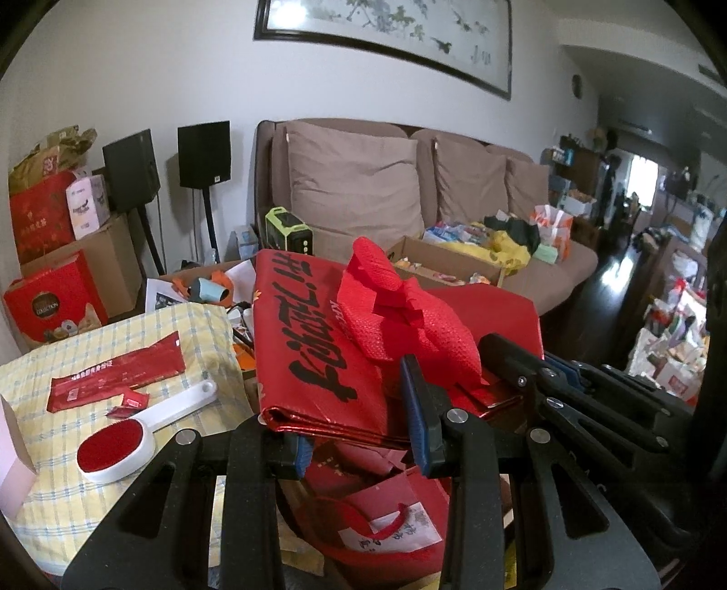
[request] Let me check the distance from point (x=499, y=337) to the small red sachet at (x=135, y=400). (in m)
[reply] ~0.361 m
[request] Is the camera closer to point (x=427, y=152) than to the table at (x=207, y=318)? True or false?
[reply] false
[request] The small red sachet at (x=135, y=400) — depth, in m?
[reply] ~0.228 m
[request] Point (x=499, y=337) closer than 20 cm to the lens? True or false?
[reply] true
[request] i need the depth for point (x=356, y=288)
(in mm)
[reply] ~148 mm
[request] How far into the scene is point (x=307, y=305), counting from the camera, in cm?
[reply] ~13.0 cm
